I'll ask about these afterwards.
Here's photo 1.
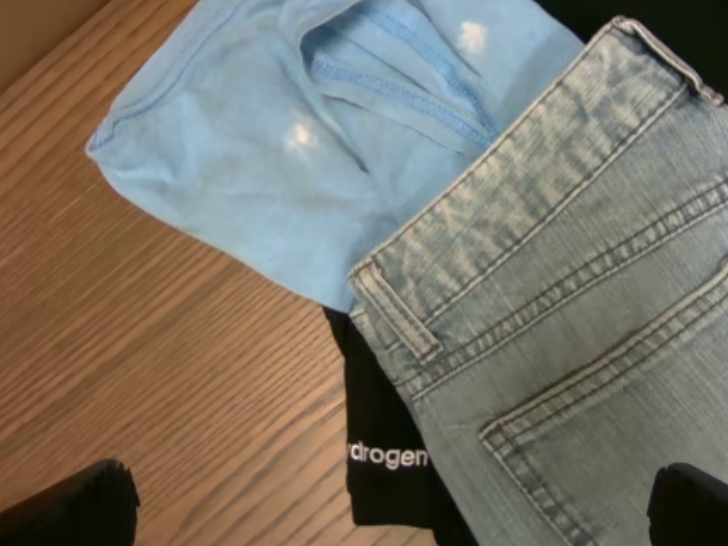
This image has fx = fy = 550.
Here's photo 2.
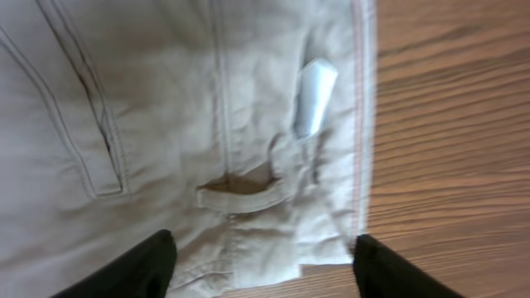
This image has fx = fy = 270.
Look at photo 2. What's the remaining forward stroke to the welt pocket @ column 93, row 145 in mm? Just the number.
82
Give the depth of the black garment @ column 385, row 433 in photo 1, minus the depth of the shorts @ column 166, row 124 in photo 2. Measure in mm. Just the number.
89
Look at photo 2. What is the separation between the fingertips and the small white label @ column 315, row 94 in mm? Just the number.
116
